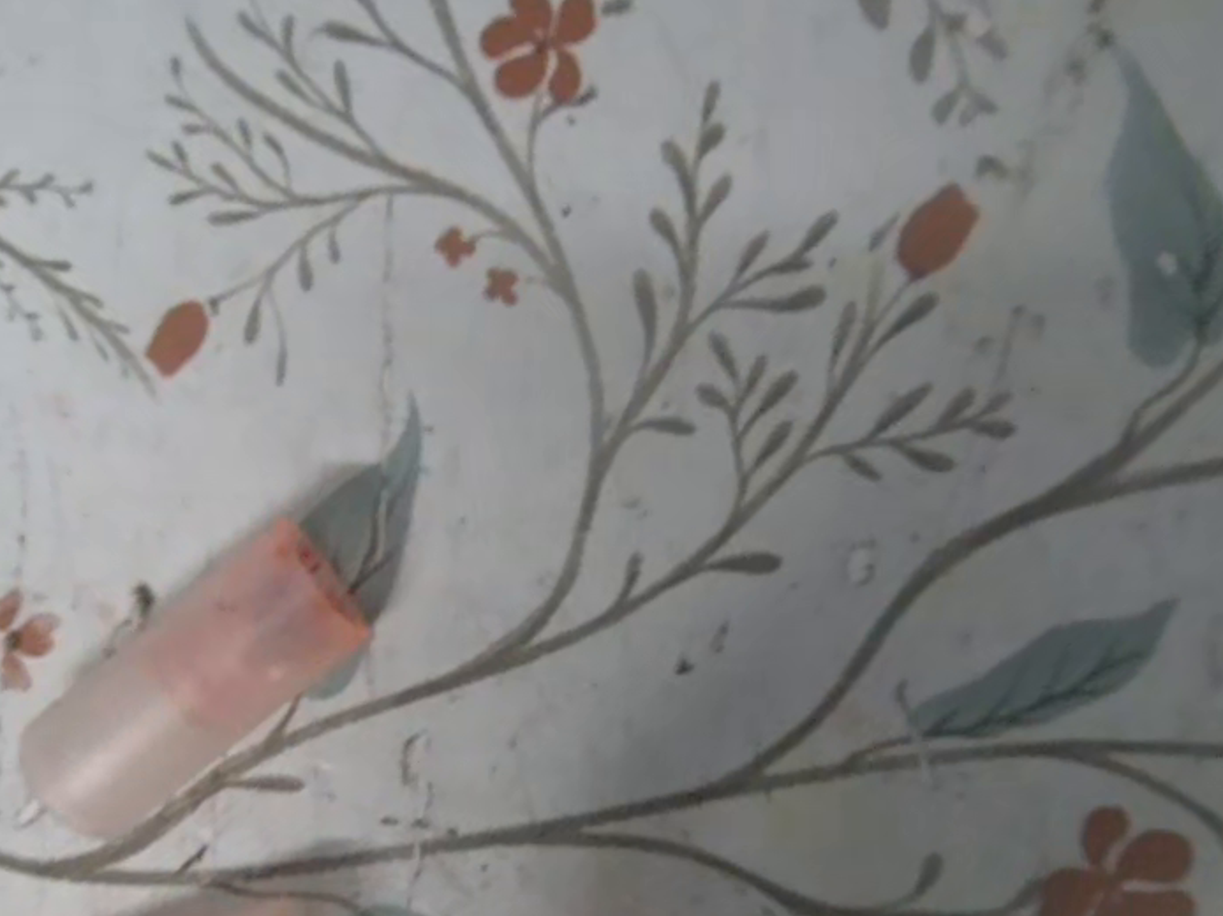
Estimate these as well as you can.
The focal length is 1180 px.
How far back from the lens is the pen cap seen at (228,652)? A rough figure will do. 12 cm
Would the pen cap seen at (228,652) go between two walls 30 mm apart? Yes
